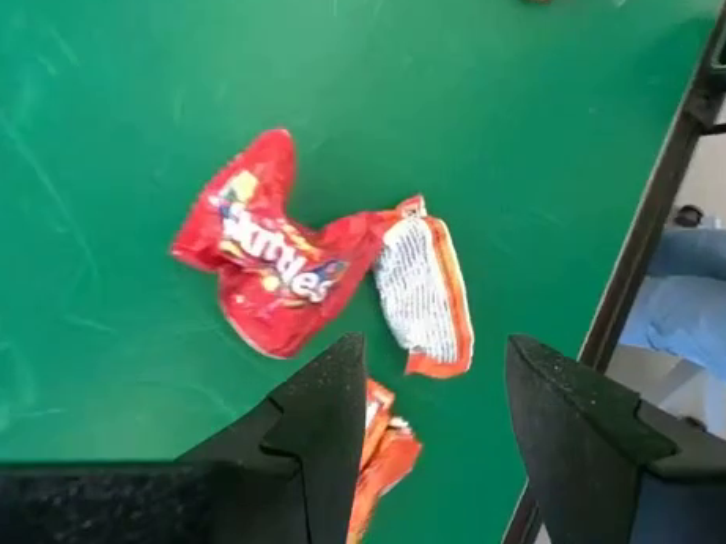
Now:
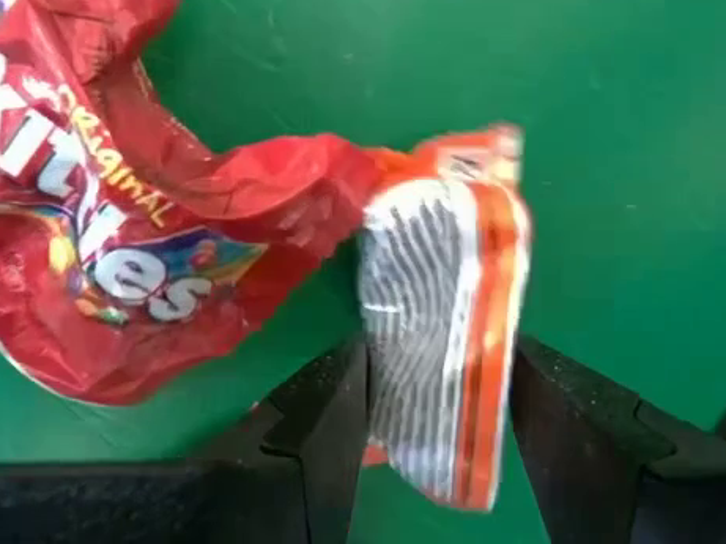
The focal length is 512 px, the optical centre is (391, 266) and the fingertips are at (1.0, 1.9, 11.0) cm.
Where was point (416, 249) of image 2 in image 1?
[408, 248]
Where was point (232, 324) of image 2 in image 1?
[334, 302]
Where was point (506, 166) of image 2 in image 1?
[423, 210]
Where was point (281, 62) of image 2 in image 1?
[331, 185]
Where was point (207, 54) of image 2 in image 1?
[300, 189]
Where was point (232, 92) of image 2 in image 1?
[312, 202]
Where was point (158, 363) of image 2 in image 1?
[309, 327]
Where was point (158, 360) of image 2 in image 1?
[309, 325]
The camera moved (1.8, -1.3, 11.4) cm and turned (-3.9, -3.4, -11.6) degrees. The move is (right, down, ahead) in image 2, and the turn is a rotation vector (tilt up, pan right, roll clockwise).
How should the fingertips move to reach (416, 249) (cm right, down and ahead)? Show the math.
In image 1: (408, 248)
Lens distortion: small, but there's too little parallax to triangulate reliably
Estimated depth ≈ 9.0 cm
Right of the camera = (x − centre x) × depth / focal length = (416 − 391) × 9.0 / 512 = 0.4 cm
Down from the camera = (y − centre y) × depth / focal length = (249 − 266) × 9.0 / 512 = -0.3 cm
Offset = (right, down, depth) − fingertips = (0.4, -0.3, 9.0) − (1.0, 1.9, 11.0) = (-0.6, -2.2, -2.0) cm
If I closed now, would that point be between the fingertips? no
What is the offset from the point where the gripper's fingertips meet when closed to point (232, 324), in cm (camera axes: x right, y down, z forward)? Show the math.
In image 1: (334, 302)
Lens distortion: small
Without the rotation = (334, 302) rotated by (3.9, 3.4, 11.6) degrees = (362, 258)
Parallax in x = 362 − 232 = 130 px
Pixels from centre = 362 − 391 = -29 px
Depth = (focal length × move right − pixels from centre × move ahead) / parallax = (512 × 1.8 − (-29) × 11.4) / 130 = (921.6 − (-330.6)) / 130 = 1252.2 / 130 = 9.6 cm
Right of the camera = (x − centre x) × depth / focal length = (232 − 391) × 9.6 / 512 = -3.0 cm
Down from the camera = (y − centre y) × depth / focal length = (324 − 266) × 9.6 / 512 = 1.1 cm
Offset = (right, down, depth) − fingertips = (-3.0, 1.1, 9.6) − (1.0, 1.9, 11.0) = (-4.0, -0.8, -1.4) cm
If I closed now, would that point be between the fingertips? maybe
